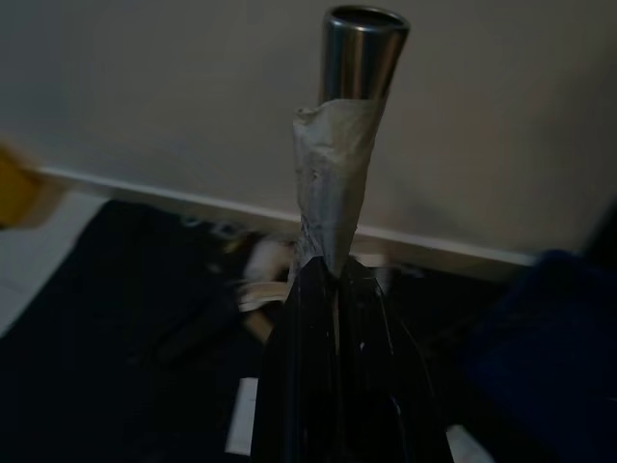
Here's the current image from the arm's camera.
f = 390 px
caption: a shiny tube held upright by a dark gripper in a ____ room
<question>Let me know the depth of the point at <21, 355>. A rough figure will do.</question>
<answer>approximately 852 millimetres</answer>
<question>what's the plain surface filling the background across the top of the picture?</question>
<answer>a wall</answer>
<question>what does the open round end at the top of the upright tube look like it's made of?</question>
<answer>it looks like it's made of shiny metal.</answer>
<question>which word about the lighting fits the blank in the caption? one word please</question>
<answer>dim</answer>
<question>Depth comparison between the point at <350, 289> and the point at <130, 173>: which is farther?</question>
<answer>the point at <130, 173></answer>
